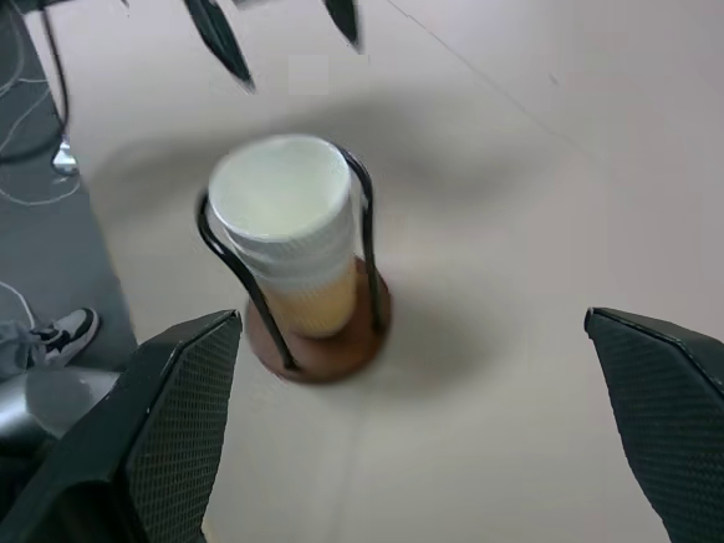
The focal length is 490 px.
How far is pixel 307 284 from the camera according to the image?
0.807 ft

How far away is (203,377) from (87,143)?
0.458 m

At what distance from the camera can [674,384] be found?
7.4cm

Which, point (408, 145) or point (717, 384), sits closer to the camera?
point (717, 384)

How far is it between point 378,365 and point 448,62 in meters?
0.311

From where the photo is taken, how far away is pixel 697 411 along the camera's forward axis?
2.70 inches

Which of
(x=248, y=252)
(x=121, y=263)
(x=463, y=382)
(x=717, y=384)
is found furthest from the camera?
(x=121, y=263)

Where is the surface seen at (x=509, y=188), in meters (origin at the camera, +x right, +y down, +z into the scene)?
(0.117, -0.065, 0.389)

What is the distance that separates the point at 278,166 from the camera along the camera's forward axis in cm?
21.9

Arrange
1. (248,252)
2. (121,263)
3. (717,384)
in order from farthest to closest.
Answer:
(121,263) → (248,252) → (717,384)

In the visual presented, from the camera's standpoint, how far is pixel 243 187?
0.215 metres

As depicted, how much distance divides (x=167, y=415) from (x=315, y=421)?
24.8cm

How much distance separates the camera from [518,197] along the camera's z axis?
1.259 feet

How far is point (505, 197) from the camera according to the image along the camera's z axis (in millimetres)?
385

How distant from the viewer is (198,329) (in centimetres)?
8.4

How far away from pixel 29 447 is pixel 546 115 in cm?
54.8

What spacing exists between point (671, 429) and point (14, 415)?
520 mm

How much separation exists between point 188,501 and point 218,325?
3.1 centimetres

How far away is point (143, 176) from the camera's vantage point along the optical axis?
0.427 m

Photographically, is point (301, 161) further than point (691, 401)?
Yes

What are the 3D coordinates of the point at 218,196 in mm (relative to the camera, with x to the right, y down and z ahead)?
(-62, -32, 212)

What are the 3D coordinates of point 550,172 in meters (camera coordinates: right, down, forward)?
(0.152, -0.080, 0.395)
